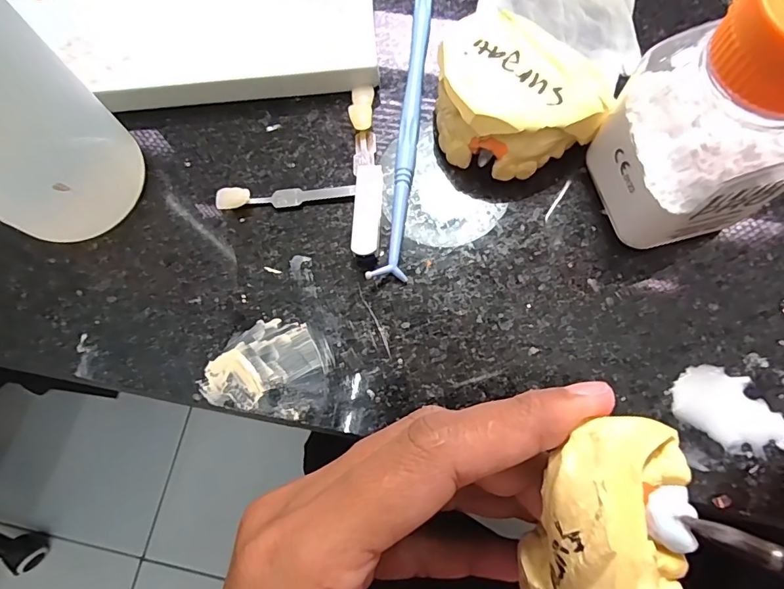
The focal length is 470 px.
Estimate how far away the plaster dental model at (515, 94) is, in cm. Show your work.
Edge pixels: (436, 100), (615, 100)
Physical span ≈ 5.9 cm
Span in the image = 615 - 436 = 179 px
Depth = focal length · physical span / span in the image = 470 · 5.9 / 179 = 15.5 cm
